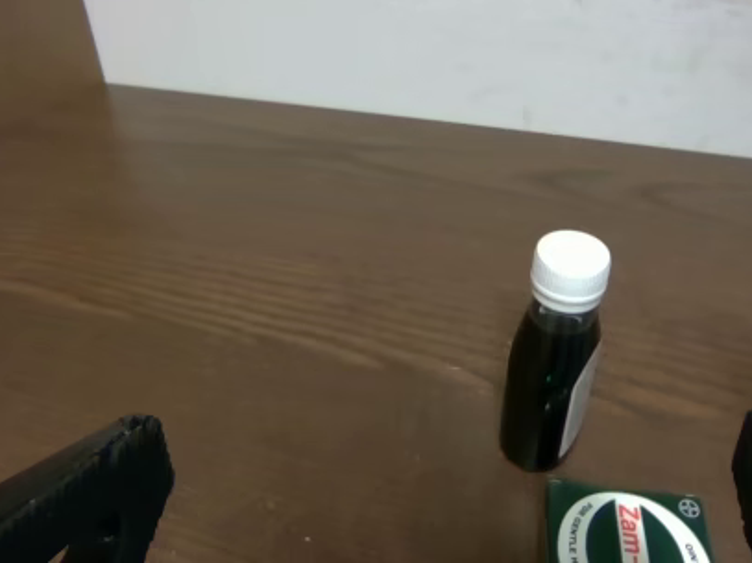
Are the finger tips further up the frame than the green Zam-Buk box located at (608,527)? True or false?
true
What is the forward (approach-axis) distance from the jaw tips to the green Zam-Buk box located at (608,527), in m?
approximately 0.083 m
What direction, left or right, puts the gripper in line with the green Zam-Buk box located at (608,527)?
right
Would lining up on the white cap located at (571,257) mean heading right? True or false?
true
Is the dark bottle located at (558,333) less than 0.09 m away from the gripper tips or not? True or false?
false
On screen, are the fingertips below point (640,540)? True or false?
false
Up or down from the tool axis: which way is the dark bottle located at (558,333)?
down
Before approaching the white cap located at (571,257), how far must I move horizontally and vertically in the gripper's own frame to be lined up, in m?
0.051 m right, then 0.038 m down
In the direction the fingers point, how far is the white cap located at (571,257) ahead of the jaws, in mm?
approximately 132 mm
